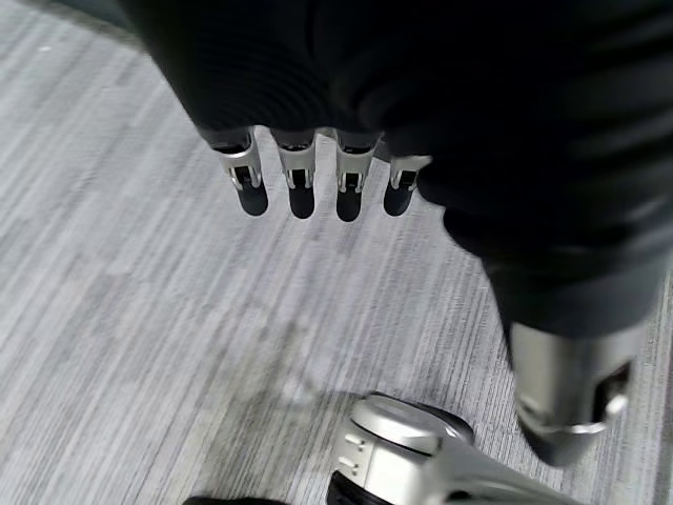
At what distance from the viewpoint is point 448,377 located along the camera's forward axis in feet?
2.099

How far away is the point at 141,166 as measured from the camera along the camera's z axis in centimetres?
66.8

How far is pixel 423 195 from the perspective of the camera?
7.7cm

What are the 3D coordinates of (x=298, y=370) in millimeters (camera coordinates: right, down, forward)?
(-85, 185, 609)

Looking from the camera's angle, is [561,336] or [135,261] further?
[135,261]

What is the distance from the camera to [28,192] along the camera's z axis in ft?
2.069

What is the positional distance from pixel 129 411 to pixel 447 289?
62.7 centimetres

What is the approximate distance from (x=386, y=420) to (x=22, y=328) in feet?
2.111

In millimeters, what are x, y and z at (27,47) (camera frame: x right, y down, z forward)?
(-694, -492, 704)

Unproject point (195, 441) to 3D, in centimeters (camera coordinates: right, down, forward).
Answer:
(-25.5, 29.1, 56.3)

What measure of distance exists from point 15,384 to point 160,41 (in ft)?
2.472

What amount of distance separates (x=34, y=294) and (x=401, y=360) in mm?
682

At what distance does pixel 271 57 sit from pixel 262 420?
61.8 centimetres

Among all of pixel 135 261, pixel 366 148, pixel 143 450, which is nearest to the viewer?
pixel 366 148

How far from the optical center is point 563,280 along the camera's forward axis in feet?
0.217

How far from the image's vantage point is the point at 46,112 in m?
0.674

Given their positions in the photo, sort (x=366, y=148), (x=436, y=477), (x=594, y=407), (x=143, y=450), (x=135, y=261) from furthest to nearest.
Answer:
1. (x=135, y=261)
2. (x=143, y=450)
3. (x=436, y=477)
4. (x=366, y=148)
5. (x=594, y=407)

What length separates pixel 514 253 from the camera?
6.7cm

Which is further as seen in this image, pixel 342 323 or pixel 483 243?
pixel 342 323

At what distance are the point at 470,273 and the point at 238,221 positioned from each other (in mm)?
496

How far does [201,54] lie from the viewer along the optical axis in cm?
6.4

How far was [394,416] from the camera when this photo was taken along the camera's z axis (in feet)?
1.379

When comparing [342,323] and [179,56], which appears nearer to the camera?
[179,56]
